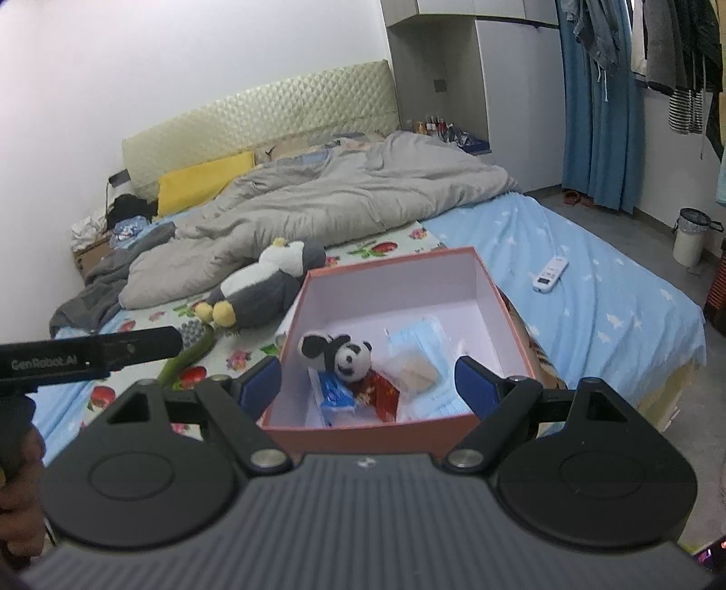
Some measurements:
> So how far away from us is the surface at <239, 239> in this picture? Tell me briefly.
It's about 84.2 centimetres away.
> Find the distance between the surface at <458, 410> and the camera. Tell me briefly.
The camera is 40.7 centimetres from the surface at <458, 410>.
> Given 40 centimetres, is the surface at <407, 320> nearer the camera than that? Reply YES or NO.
NO
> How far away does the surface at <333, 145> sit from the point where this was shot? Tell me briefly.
Roughly 147.5 centimetres.
